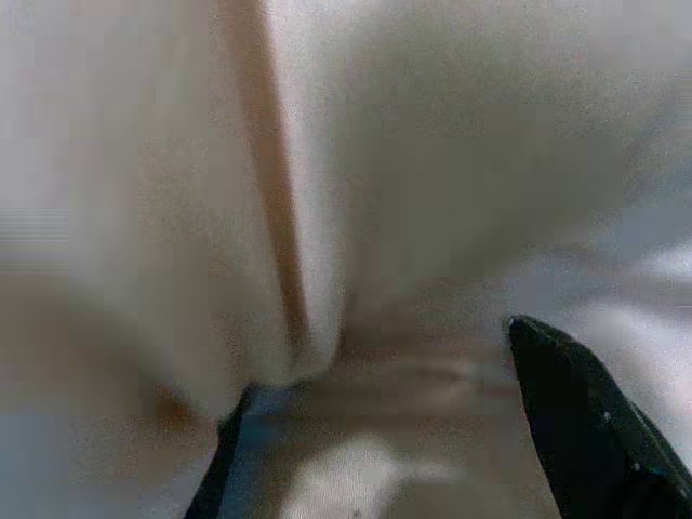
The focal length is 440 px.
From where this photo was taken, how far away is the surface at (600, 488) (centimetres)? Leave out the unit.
7.5
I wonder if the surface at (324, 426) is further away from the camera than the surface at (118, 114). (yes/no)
yes
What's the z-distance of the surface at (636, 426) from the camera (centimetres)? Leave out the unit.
6.6
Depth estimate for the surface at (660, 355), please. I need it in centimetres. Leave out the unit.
9.9
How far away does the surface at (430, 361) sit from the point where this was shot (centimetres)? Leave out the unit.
9.7
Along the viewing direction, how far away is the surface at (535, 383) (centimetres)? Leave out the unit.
8.1
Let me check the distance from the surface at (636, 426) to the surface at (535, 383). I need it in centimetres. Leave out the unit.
1.8
